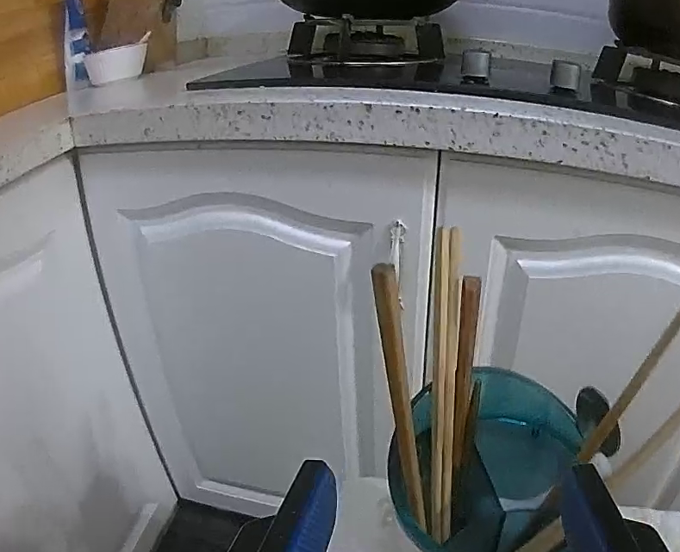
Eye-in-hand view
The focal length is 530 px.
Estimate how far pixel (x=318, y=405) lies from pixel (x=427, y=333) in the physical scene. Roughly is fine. 197mm.
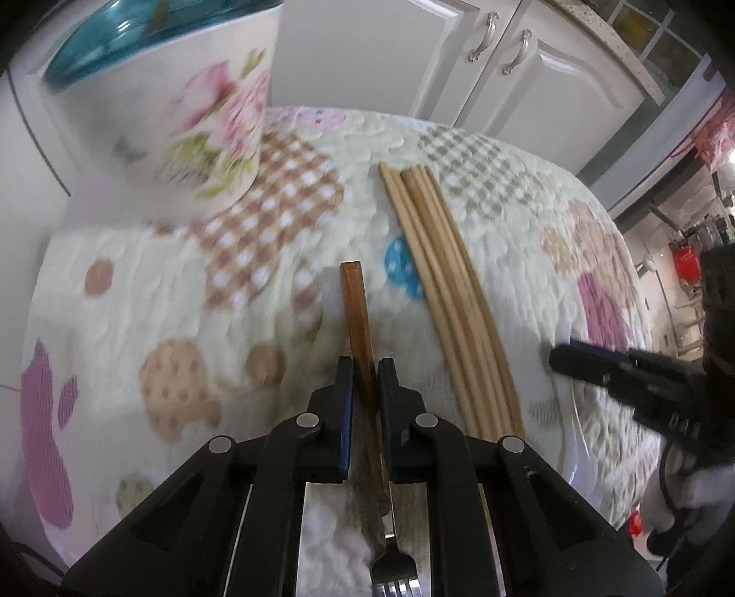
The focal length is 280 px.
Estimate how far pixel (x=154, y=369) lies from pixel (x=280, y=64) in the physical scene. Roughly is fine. 442mm.
